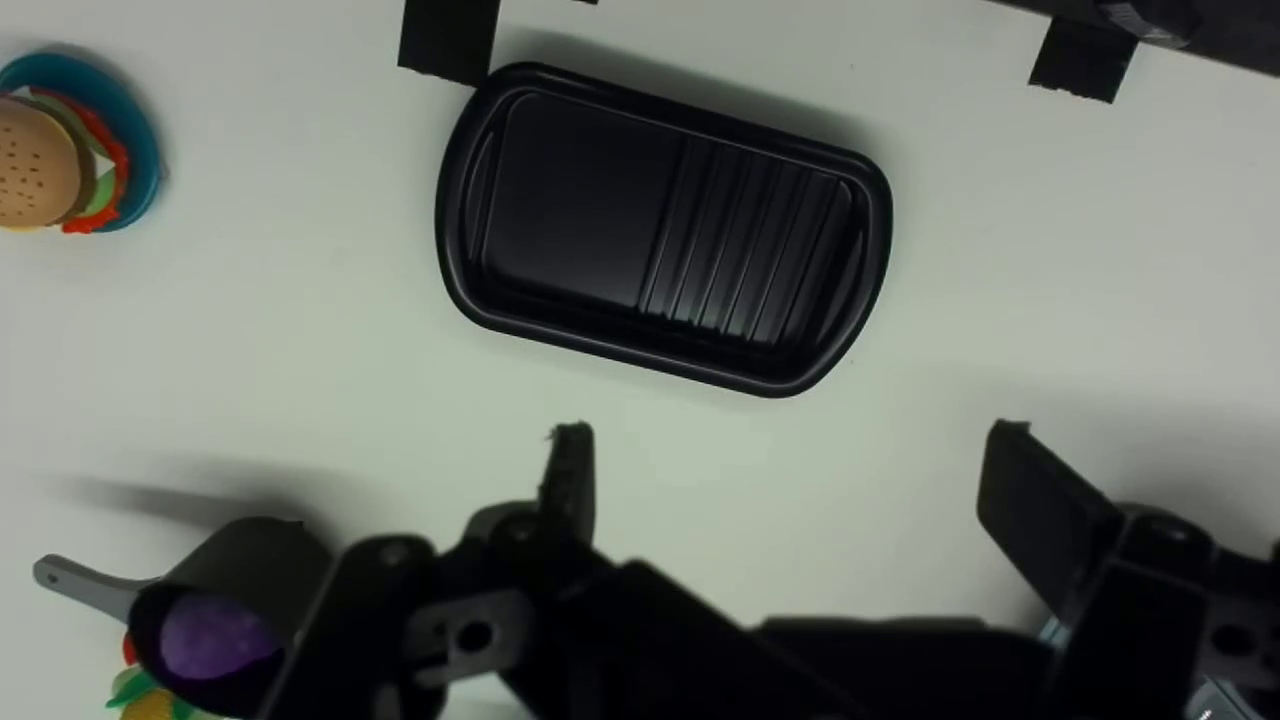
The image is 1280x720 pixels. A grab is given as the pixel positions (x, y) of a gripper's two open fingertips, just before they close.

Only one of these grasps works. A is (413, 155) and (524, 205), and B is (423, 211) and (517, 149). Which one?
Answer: A

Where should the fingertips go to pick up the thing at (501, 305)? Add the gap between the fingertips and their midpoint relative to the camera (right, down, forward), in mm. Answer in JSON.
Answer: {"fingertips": [[626, 370], [643, 310]], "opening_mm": 43, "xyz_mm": [-7, -14, 468]}

